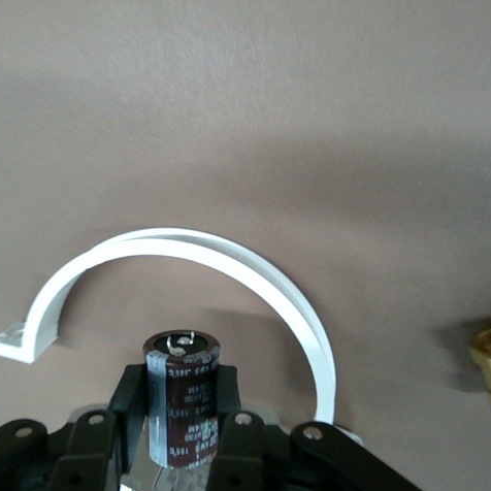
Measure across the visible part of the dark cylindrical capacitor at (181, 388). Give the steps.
Real size ≈ 5.0 cm
Endpoints: (181, 330), (181, 466)
Size in the image = 466 − 330 = 136 px
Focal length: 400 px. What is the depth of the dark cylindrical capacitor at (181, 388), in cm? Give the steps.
Depth = focal length × real size ÷ size in the image = 400 × 5.0 ÷ 136 = 14.7 cm
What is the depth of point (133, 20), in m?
0.17
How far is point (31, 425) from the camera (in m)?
0.11
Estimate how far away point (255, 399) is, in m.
0.21
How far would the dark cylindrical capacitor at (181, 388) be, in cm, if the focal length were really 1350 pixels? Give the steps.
Depth = focal length × real size ÷ size in the image = 1350 × 5.0 ÷ 136 = 49.6 cm
